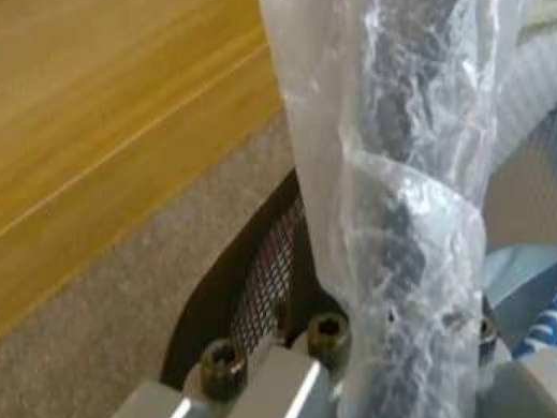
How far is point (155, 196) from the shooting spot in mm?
463

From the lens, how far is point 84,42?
433 millimetres

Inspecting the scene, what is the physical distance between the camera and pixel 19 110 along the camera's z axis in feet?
1.286

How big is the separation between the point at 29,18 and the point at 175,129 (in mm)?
133

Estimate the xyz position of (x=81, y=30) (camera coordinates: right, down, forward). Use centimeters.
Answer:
(-15.9, -10.9, 43.9)

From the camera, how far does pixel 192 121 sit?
0.446 metres

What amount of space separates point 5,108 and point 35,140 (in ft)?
0.105

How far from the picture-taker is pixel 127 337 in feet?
1.402

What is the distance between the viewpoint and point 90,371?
1.346 ft

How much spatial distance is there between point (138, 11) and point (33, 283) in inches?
7.48

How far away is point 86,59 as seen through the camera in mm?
425

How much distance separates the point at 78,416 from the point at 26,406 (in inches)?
1.46

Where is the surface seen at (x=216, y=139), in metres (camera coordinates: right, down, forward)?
(-0.056, -0.048, 0.489)

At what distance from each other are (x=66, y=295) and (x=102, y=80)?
0.131 meters

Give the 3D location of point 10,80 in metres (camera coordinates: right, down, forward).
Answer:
(-0.197, -0.071, 0.402)

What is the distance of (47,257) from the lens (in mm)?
400

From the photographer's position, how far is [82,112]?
40.1 centimetres
